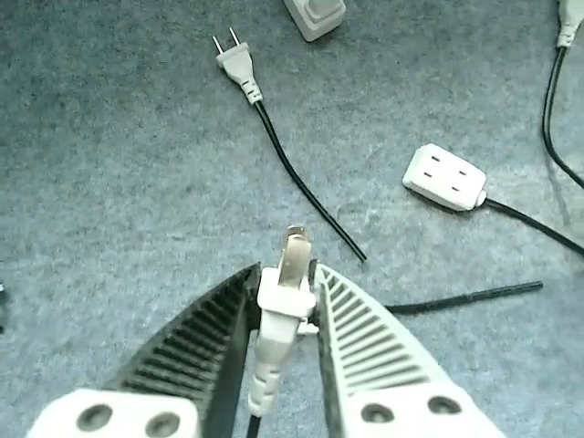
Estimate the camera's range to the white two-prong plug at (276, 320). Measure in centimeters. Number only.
11.5
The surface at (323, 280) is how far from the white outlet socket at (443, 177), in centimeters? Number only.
17.7
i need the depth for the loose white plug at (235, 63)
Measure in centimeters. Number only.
27.0
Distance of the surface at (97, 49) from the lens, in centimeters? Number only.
27.7
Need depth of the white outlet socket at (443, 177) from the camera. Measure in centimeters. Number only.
26.7
